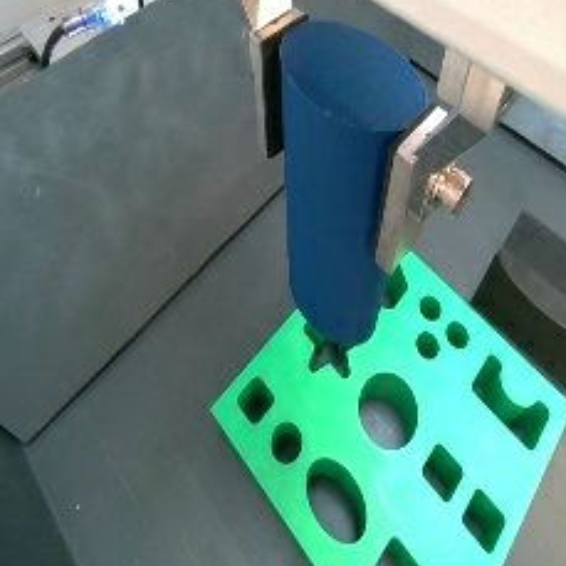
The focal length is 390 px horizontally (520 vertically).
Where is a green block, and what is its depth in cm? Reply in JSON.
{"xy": [280, 421], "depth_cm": 33.7}
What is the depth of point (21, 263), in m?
0.341
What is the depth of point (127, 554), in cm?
33.4
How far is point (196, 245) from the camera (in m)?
0.452
